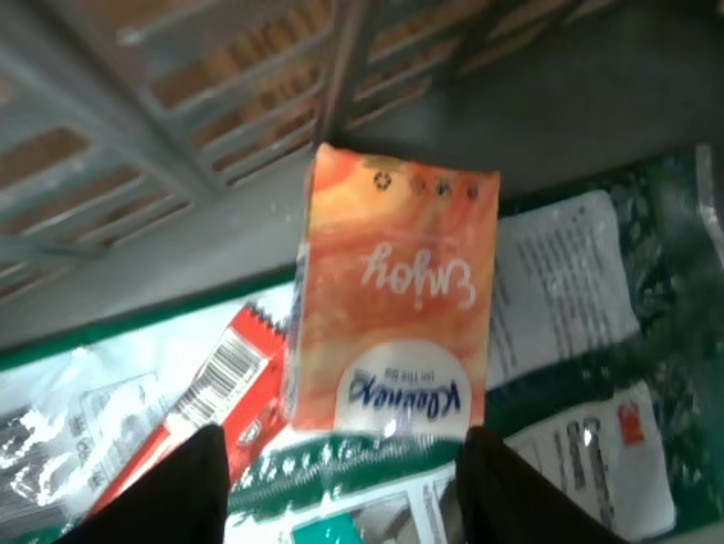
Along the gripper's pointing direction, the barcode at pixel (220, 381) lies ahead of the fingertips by 2 in.
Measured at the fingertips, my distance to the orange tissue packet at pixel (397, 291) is 2 in.
